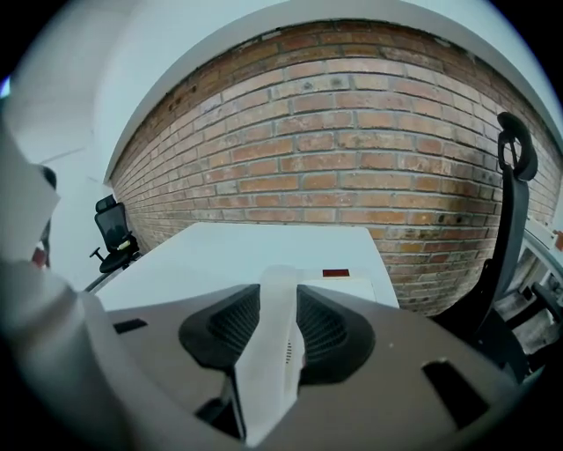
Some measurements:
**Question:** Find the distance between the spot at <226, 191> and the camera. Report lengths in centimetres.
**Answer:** 52.0

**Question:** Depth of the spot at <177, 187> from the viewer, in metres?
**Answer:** 0.610

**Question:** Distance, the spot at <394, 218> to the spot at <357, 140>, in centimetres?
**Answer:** 27.3

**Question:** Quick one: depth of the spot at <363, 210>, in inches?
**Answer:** 15.3

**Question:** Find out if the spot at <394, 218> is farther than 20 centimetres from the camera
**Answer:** yes

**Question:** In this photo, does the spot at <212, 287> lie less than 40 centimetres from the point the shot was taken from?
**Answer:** yes

